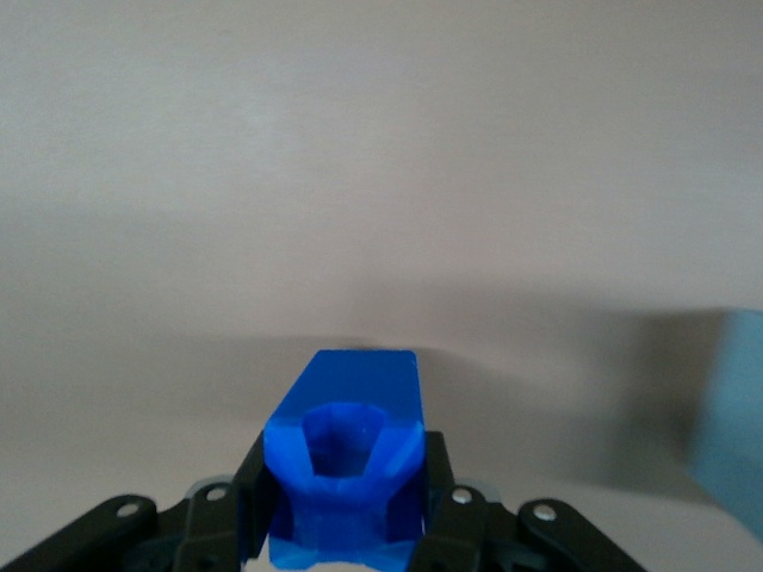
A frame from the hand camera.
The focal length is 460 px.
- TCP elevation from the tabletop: 84 millimetres
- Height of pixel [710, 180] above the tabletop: 0 millimetres
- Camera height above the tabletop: 228 millimetres
